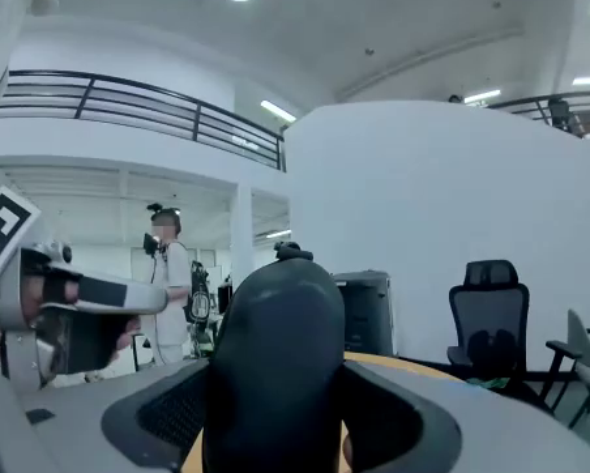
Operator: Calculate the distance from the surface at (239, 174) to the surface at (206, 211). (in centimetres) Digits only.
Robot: 142.8
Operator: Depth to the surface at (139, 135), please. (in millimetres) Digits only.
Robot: 1708
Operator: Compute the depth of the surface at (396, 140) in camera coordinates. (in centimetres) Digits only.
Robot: 199.8
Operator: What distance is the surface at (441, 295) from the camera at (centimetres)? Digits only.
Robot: 155.9
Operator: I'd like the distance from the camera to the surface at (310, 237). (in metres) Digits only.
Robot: 2.669
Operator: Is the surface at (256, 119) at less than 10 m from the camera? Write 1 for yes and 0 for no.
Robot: 1
